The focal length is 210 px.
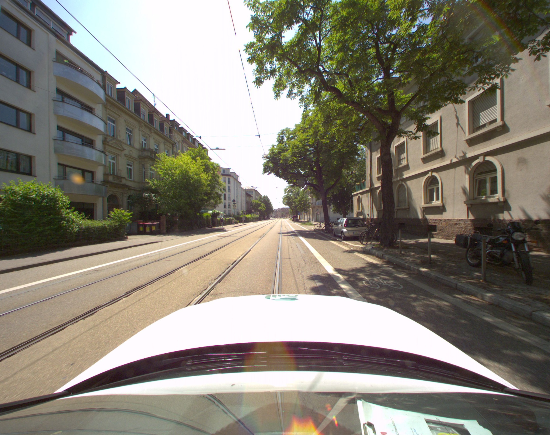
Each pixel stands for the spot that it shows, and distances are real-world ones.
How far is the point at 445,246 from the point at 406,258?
3.65 meters

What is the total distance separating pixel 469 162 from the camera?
9663 millimetres

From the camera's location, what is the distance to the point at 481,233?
5.56m

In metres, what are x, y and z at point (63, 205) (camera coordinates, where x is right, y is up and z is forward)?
(-11.14, 0.56, 10.62)

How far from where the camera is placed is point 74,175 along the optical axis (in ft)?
56.8

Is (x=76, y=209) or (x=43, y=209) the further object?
(x=76, y=209)

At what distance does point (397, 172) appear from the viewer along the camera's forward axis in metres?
15.7

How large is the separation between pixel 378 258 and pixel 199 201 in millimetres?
22506

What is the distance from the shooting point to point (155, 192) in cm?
2405

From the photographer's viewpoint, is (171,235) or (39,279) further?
(171,235)

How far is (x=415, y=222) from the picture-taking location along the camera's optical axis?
44.7 feet

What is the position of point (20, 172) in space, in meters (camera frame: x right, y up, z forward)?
(-16.61, 2.75, 13.20)

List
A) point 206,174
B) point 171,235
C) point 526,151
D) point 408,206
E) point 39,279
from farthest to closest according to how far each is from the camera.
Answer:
point 206,174
point 171,235
point 408,206
point 526,151
point 39,279

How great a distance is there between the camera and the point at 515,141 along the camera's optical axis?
7746mm

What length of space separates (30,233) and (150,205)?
60.7 feet

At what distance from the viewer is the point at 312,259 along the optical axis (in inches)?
277

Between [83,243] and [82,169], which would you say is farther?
[82,169]

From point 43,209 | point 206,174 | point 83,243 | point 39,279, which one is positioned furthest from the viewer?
point 206,174

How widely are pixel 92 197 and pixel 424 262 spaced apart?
24.7 m

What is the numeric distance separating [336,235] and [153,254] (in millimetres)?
11977

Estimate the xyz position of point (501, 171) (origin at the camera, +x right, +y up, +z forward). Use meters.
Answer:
(8.95, 1.75, 8.25)

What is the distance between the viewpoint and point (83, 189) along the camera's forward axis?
16.4 m

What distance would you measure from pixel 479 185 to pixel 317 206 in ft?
153
